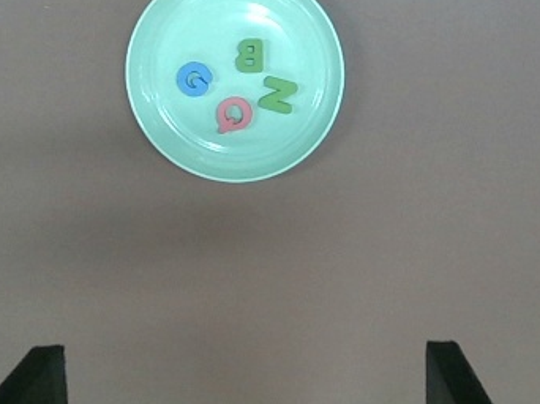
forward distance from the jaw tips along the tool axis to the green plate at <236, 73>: 42.3 centimeters
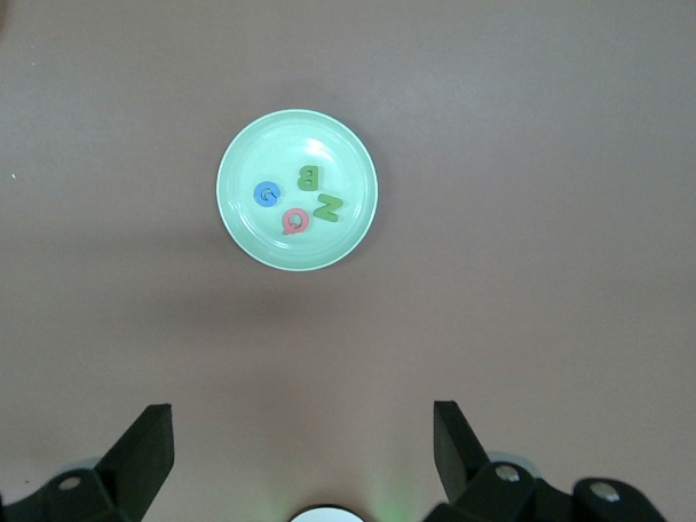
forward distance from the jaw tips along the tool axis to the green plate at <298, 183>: 41.3 centimeters
